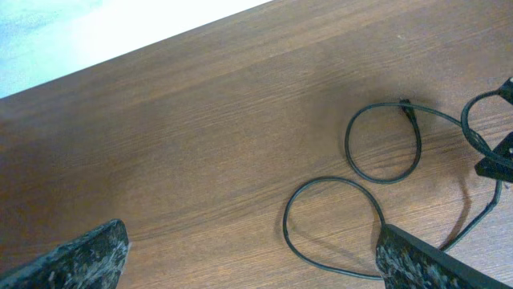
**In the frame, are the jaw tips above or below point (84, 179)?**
below

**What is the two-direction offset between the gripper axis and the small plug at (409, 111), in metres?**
right: 0.247 metres; down: 0.063 metres

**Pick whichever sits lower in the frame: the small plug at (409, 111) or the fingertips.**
the fingertips

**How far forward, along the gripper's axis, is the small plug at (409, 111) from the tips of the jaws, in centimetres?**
roughly 33.2 centimetres

